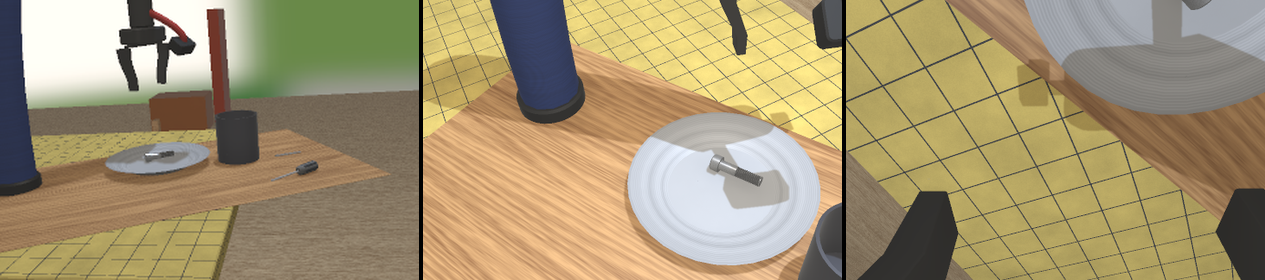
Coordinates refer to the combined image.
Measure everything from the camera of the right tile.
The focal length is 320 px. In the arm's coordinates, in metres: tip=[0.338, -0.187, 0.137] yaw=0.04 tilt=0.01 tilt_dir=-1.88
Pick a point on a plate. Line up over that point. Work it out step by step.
Plate: pixel (1142, 11)
Where the gripper would land: (1068, 61)
Gap right in the image: about 0.044 m
Gap up in the image: about 0.024 m
Image right, in the arm's axes = (cos(yaw), sin(yaw)) = (cos(0.04), sin(0.04)) = (0.999, 0.040)
Image up, in the arm's axes = (-sin(yaw), cos(yaw)) = (-0.040, 0.999)
Move = gap right * image right + gap up * image up = 0.044 * (0.999, 0.040) + 0.024 * (-0.040, 0.999) = (0.043, 0.026) m
New position = tip + move = (0.338, -0.187) + (0.043, 0.026) = (0.381, -0.161) m
Length of the move = sqrt(0.043^2 + 0.026^2) = 0.050 m
Lined up before moving (within 0.02 m)? 0.050 >= 0.02, so no
